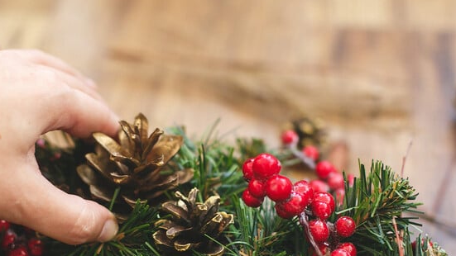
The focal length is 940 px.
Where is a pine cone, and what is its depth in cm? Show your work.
Location: (132, 165)
Endpoints: (84, 182), (180, 147)
Size in pixels = √((180 - 84)² + (182 - 147)²) = 102 px
Real size ≈ 4.6 cm
Distance = focal length × real size / size in pixels = 940 × 4.6 / 102 = 42.4 cm
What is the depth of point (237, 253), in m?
0.40
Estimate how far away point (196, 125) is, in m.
0.55
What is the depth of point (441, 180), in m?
0.52
